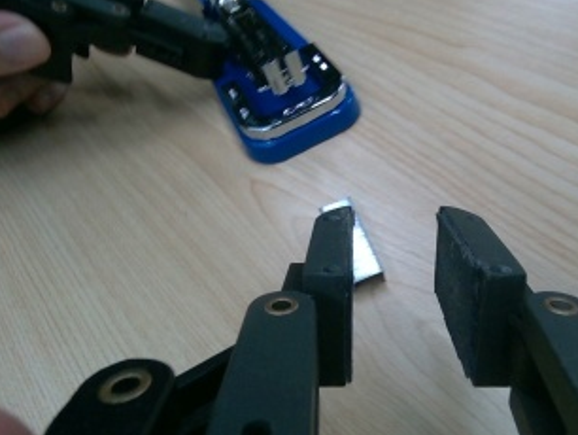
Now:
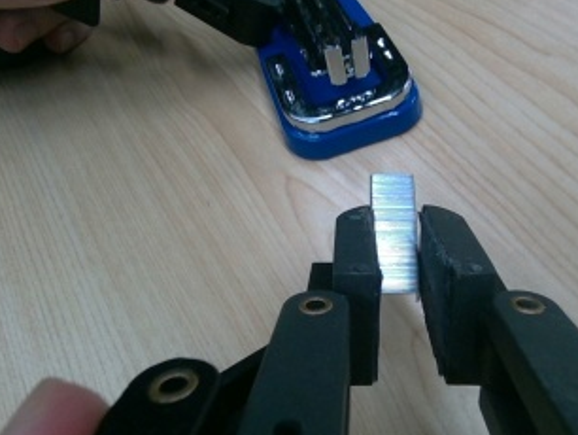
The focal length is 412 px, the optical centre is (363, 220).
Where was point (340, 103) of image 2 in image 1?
[287, 110]
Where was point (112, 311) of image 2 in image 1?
[111, 314]
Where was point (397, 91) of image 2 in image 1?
[334, 93]
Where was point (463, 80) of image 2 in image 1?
[393, 79]
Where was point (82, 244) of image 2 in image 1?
[78, 266]
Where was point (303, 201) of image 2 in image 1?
[267, 198]
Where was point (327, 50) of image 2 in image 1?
[265, 66]
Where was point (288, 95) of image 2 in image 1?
[242, 112]
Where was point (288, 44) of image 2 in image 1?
[237, 72]
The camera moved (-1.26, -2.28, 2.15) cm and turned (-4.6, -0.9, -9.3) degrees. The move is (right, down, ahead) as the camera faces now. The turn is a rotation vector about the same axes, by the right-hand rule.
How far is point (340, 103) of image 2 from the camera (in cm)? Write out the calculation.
In image 1: (287, 110)
Lens distortion: small
Without the rotation = (287, 110) rotated by (4.6, 0.9, 9.3) degrees = (314, 63)
Shift in y = 63 - 103 = -40 px
Pixels from centre = 63 - 220 = -157 px
Depth = (focal length * move down - pixels from centre * move ahead) / shift = (412 * (-2.28) - (-157) * 2.15) / (-40) = (-939.36 - (-337.55)) / (-40) = -601.81 / (-40) = 15.0 cm
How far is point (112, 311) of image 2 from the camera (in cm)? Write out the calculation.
In image 1: (111, 314)
Lens distortion: small
Without the rotation = (111, 314) rotated by (4.6, 0.9, 9.3) degrees = (114, 239)
Shift in y = 239 - 311 = -72 px
Pixels from centre = 239 - 220 = 19 px
Depth = (focal length * move down - pixels from centre * move ahead) / shift = (412 * (-2.28) - 19 * 2.15) / (-72) = (-939.36 - 40.85) / (-72) = -980.21 / (-72) = 13.6 cm
